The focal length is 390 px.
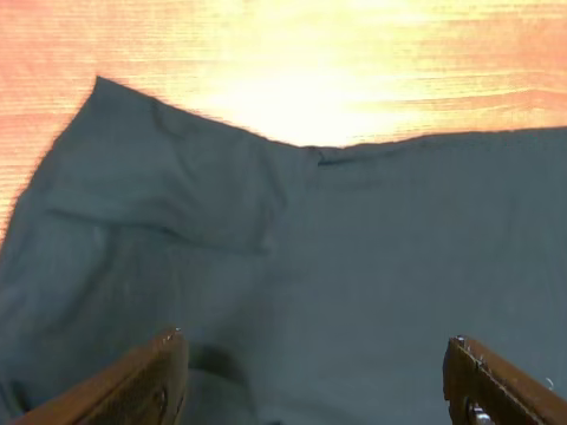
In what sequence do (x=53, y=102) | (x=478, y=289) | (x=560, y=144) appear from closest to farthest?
(x=53, y=102) < (x=478, y=289) < (x=560, y=144)

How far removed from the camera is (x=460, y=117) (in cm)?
35.8

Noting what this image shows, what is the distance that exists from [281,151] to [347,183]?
0.204 feet

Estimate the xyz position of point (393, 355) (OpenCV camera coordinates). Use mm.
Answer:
(91, 119, 309)

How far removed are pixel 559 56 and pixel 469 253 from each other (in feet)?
0.842

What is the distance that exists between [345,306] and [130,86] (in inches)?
9.54

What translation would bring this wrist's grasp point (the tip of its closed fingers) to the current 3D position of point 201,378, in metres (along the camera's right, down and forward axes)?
(-0.066, 0.084, 0.182)

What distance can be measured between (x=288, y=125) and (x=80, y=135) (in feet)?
0.516

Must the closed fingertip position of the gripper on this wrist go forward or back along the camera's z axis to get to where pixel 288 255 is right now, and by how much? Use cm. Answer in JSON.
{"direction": "forward", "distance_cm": 21.3}

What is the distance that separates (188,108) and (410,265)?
22.6 cm

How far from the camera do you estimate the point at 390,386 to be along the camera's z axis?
0.305 meters

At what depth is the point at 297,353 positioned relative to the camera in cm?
29.7

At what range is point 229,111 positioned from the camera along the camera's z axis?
319mm

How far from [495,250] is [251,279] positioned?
0.745 ft

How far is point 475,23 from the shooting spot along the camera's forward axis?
380 millimetres

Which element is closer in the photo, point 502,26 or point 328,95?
point 328,95

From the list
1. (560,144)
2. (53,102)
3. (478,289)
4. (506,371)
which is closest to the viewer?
(506,371)

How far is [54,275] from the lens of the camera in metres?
0.279

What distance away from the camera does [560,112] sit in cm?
38.2

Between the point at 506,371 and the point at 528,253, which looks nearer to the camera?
the point at 506,371

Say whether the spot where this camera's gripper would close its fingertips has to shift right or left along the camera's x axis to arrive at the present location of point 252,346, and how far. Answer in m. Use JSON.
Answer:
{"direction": "left", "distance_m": 0.031}

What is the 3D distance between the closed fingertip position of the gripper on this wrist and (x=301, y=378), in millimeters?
221

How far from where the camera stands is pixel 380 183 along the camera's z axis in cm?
33.2

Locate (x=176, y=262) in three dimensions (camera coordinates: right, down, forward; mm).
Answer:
(-78, 37, 293)

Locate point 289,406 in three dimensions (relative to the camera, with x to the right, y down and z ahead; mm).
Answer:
(5, 147, 290)

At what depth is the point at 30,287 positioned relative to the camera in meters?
0.275

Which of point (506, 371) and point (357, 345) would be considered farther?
point (357, 345)
